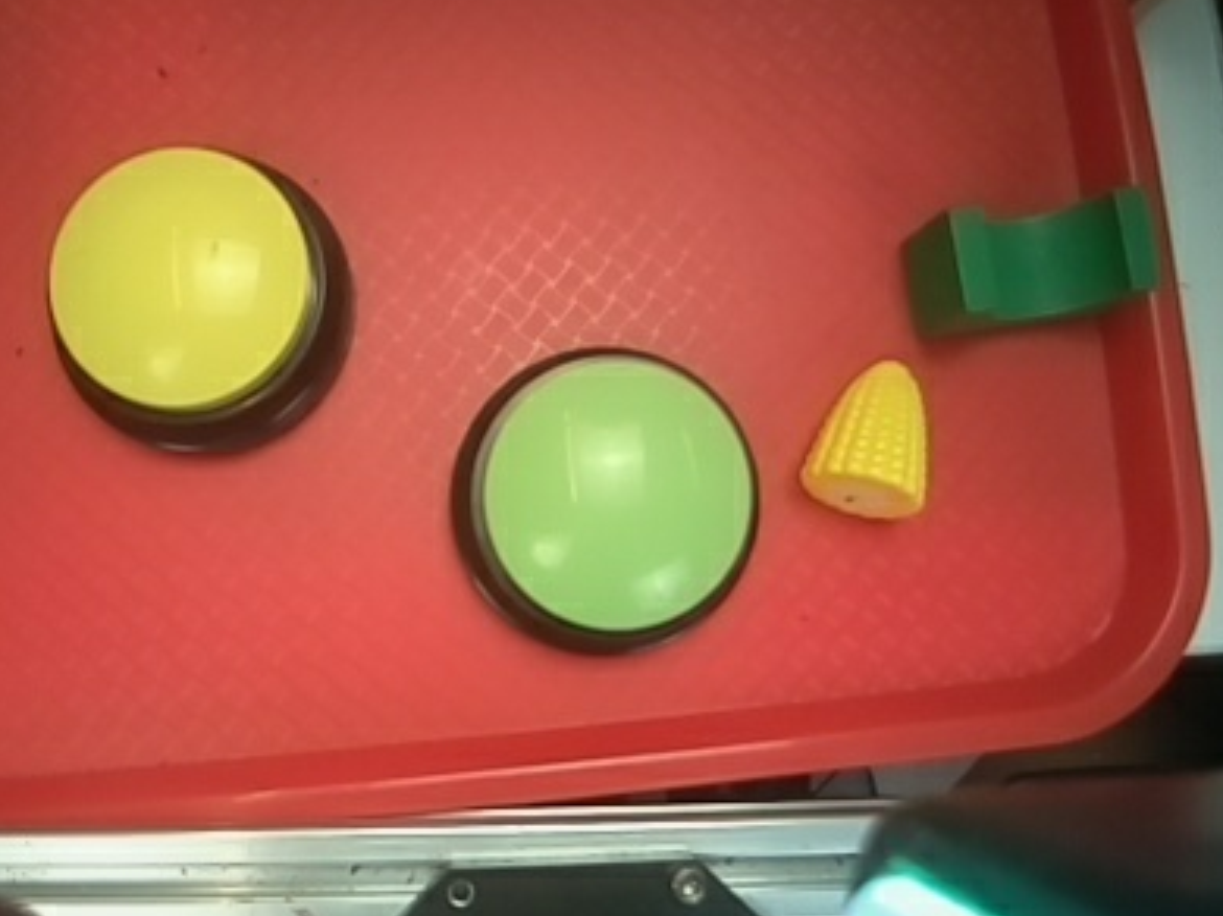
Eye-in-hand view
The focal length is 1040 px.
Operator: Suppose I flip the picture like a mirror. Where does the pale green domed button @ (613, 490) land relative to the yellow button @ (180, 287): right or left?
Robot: left
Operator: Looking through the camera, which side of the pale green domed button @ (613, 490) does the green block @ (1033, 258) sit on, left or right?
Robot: right
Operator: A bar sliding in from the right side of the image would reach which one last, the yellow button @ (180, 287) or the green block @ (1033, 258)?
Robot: the yellow button
